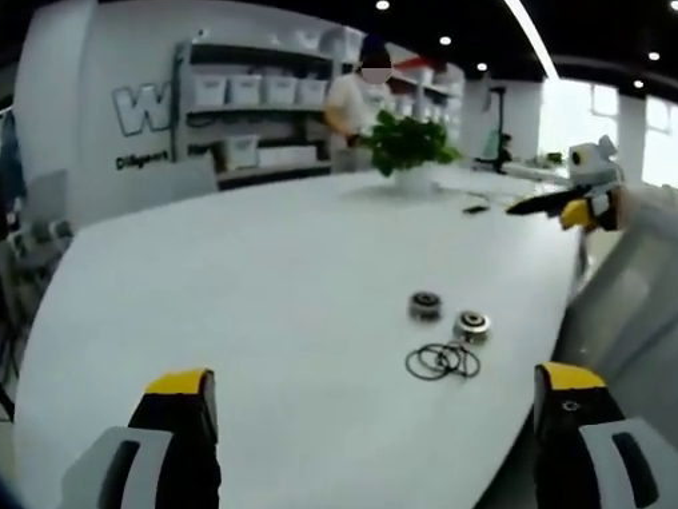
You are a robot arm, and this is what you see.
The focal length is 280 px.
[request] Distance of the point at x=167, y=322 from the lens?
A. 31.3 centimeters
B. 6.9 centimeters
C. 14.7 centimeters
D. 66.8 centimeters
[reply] A. 31.3 centimeters
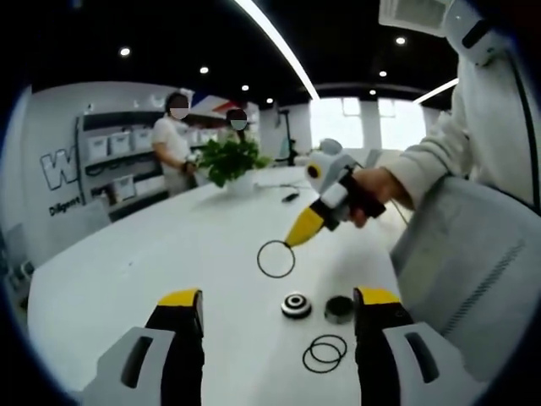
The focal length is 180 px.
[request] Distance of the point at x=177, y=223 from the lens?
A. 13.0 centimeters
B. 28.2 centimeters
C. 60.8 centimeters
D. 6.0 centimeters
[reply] C. 60.8 centimeters
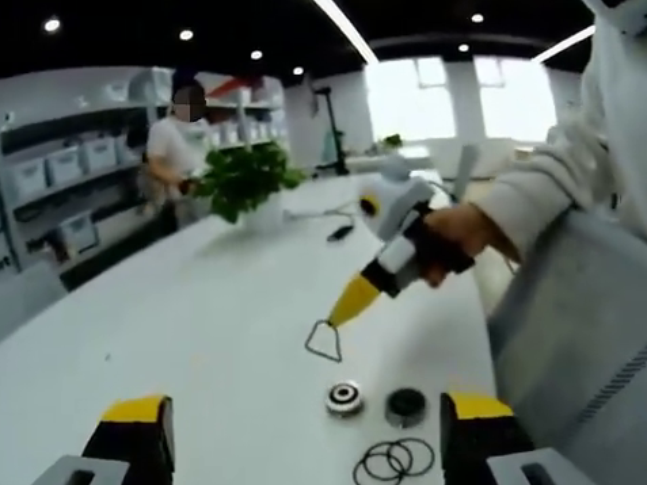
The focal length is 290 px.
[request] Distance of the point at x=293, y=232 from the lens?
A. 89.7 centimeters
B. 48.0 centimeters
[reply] A. 89.7 centimeters
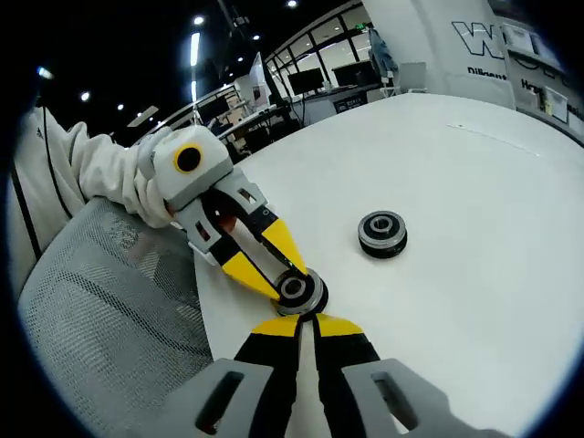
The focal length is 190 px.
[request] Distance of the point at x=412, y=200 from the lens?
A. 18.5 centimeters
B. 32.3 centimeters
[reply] A. 18.5 centimeters
